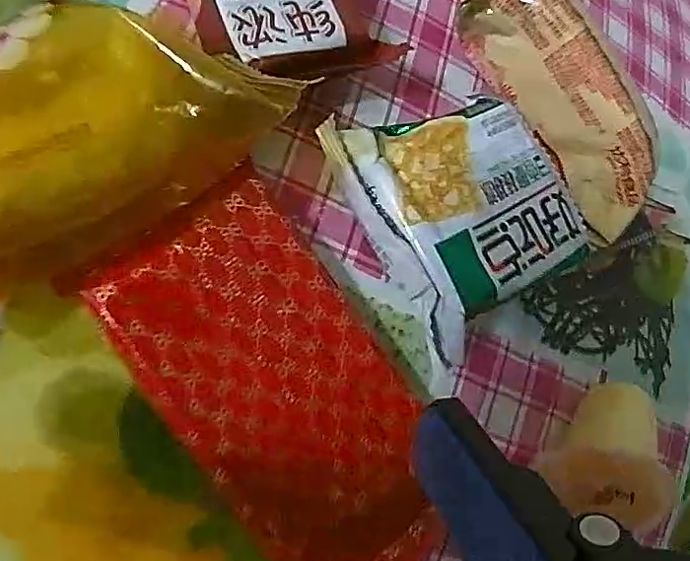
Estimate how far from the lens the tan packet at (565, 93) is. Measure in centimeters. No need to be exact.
17 centimeters
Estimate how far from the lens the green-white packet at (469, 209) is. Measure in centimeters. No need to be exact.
15 centimeters
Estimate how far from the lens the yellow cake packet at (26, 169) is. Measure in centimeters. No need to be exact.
10 centimeters
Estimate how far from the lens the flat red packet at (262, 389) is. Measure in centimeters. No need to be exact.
14 centimeters
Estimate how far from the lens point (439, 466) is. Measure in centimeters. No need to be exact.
11 centimeters
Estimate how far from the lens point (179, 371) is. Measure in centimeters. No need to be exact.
13 centimeters
